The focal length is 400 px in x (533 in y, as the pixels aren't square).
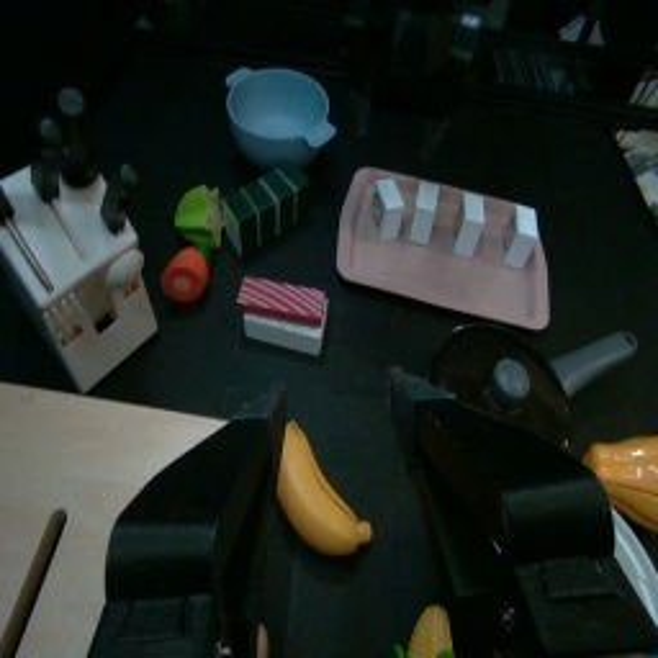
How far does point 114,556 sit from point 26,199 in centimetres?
30.4

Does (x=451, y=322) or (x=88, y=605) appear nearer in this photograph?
(x=88, y=605)

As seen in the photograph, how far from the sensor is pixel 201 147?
570 mm

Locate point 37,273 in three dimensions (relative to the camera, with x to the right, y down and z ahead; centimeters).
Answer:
(-20.7, -3.1, 28.1)

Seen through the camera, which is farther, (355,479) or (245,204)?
(245,204)

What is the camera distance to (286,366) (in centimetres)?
40.6

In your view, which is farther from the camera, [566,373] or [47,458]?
[566,373]

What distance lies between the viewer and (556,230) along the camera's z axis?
22.21 inches

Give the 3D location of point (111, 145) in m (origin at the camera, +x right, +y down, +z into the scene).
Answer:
(-0.306, -0.197, 0.560)

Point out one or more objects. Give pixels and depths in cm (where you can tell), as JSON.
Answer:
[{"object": "wooden board", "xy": [78, 492], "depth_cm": 20.5}, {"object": "banana", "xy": [322, 492], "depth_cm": 31.4}, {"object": "white knife block", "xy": [75, 245], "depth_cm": 29.4}, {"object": "black pan", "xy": [528, 389]}, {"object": "tomato", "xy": [186, 276], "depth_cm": 41.4}, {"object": "blue bowl", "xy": [278, 111], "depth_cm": 60.4}]

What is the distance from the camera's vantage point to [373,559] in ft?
1.066

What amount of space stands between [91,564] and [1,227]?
0.202 meters

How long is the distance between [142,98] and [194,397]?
1.409 ft

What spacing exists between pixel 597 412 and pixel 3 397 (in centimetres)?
50.9

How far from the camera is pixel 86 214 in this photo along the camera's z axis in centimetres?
30.1

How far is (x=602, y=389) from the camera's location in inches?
17.28

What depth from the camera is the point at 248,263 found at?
1.536ft

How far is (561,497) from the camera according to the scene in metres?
0.072
